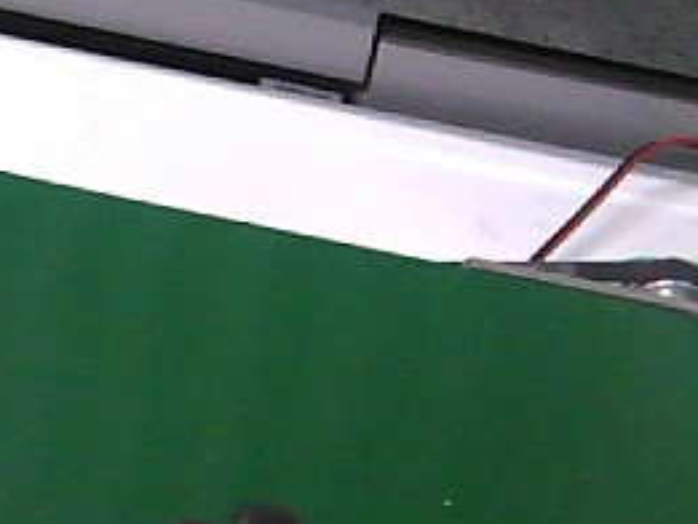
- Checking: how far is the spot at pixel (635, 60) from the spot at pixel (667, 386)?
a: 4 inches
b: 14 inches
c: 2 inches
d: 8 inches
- d
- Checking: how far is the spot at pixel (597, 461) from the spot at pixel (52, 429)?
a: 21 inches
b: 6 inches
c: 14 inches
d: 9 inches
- b
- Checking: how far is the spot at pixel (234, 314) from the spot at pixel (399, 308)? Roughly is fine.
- 2 inches
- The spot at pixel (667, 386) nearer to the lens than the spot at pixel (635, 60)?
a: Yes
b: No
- a
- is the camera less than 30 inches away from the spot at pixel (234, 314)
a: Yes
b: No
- a
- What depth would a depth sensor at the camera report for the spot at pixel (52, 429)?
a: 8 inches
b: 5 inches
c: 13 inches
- c
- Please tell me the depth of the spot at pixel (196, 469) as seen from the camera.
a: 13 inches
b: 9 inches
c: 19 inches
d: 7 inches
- a
